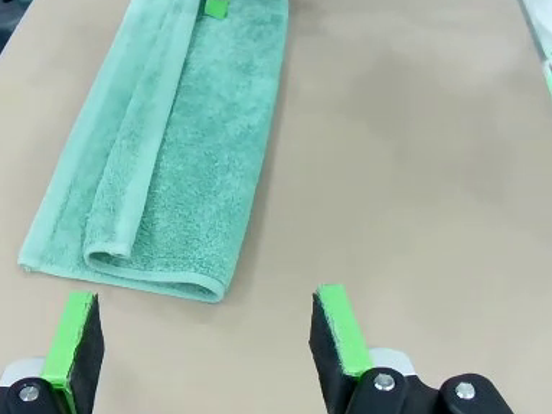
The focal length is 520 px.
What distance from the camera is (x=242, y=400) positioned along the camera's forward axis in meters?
0.338

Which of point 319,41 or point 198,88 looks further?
point 319,41

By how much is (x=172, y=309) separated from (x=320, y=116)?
0.218 meters

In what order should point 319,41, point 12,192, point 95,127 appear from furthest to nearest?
point 319,41 > point 95,127 > point 12,192

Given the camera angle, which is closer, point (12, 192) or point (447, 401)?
point (447, 401)

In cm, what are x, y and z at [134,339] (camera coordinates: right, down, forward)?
(-9.7, 9.5, 35.2)

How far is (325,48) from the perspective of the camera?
0.514m

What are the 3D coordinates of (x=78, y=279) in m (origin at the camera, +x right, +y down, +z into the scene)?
(-0.146, 0.056, 0.370)

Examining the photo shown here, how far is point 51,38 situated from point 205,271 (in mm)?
320

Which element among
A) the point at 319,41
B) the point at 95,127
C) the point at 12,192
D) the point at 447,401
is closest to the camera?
the point at 447,401

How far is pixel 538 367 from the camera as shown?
0.362m

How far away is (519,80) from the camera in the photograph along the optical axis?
20.39 inches

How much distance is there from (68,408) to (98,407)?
0.256m

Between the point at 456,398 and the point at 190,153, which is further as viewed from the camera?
the point at 190,153

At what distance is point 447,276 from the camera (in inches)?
15.61

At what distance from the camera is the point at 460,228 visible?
0.419 meters

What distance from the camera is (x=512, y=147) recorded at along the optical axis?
1.534 ft

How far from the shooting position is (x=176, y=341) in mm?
354

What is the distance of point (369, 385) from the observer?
0.099m

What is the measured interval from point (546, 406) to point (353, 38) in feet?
1.292

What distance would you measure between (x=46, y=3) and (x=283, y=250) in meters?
0.403

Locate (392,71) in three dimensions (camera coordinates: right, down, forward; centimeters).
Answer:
(11.9, -13.3, 50.5)

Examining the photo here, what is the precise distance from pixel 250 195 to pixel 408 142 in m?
0.157
